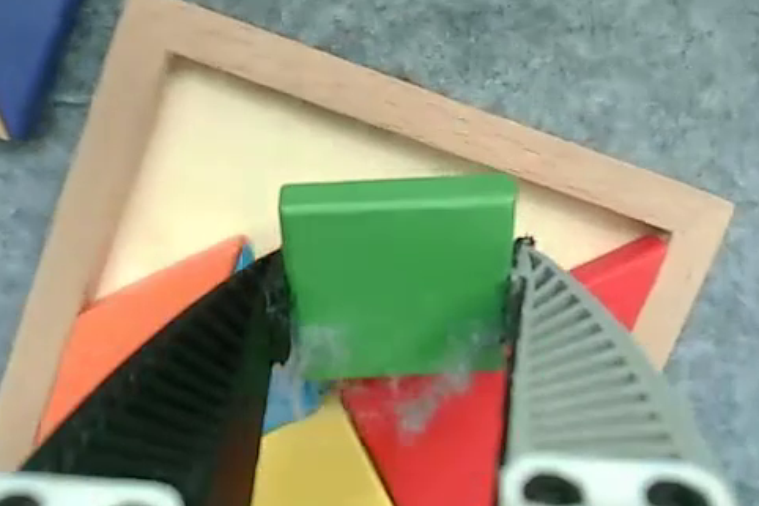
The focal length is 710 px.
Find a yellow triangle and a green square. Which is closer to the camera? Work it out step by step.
Yellow triangle: pixel (312, 484), depth: about 13.9 cm
Green square: pixel (392, 232), depth: about 11.2 cm
Compare the depths: 11.2 < 13.9
Answer: green square
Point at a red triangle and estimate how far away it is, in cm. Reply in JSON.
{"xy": [446, 461], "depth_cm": 14.0}
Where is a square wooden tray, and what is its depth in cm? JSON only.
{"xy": [438, 115], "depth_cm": 13.2}
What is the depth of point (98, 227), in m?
0.133
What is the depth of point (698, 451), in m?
0.080
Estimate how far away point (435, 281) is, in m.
0.116
